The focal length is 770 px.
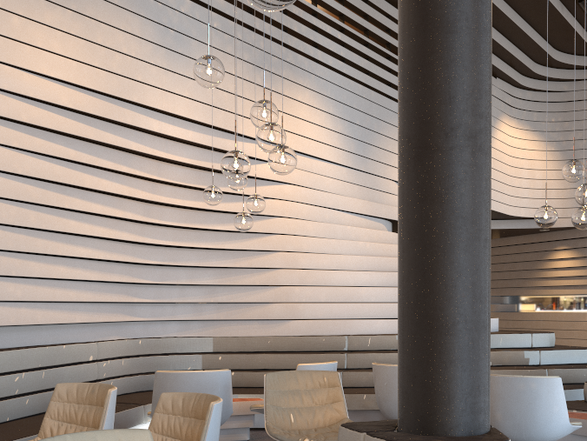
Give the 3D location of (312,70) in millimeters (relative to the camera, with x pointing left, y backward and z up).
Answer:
(-211, -8763, 1620)

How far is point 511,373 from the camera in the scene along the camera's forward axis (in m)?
7.91

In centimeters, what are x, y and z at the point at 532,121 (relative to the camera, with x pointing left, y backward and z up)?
(-449, -1464, 183)

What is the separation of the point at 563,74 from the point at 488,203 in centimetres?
1249

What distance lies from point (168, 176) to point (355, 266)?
8.56 feet

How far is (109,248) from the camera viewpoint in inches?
264

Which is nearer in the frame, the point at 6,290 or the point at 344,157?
the point at 6,290

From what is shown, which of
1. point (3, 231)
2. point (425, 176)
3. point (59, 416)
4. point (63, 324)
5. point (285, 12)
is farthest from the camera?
point (285, 12)

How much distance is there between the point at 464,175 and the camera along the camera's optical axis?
118 inches

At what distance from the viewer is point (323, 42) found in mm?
8998

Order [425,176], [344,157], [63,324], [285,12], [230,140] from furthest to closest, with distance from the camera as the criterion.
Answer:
1. [344,157]
2. [285,12]
3. [230,140]
4. [63,324]
5. [425,176]

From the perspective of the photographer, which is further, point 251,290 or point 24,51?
point 251,290

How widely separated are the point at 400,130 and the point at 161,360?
5177mm

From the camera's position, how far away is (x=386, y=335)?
820 cm

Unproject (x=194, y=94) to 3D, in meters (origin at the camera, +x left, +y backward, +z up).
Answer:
(0.88, -7.09, 1.10)

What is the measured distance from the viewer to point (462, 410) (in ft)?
9.46

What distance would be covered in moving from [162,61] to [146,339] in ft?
8.71

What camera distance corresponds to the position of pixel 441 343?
2917 mm

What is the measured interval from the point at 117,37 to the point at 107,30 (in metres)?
0.11

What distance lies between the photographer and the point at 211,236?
774 centimetres

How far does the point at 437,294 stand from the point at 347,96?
667 centimetres

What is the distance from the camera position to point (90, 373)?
22.0ft
